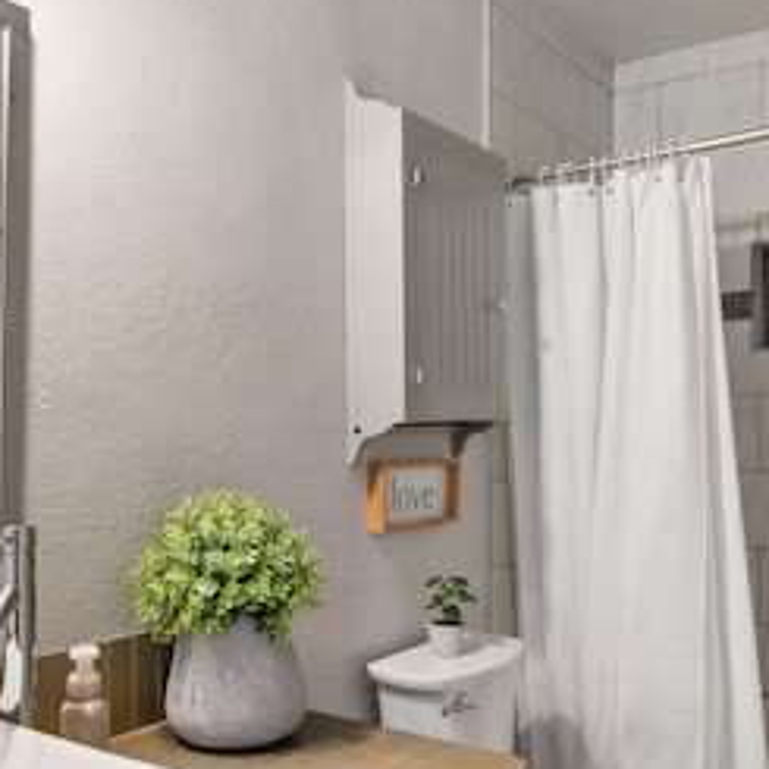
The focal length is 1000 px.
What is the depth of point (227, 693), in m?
1.494
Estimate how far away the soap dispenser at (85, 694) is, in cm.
139.5
